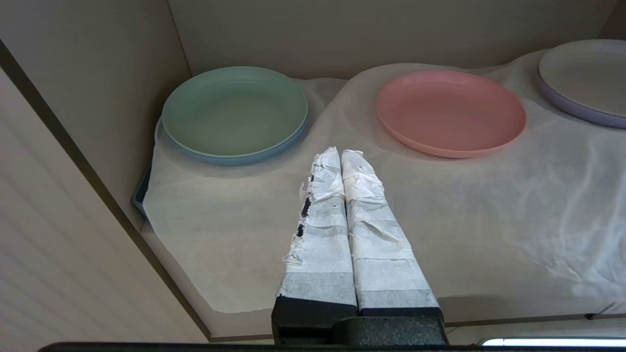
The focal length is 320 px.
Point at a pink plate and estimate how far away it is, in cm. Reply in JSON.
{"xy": [451, 111], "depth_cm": 47.1}
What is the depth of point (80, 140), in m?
0.320
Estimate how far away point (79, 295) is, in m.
0.450
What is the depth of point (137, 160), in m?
0.413
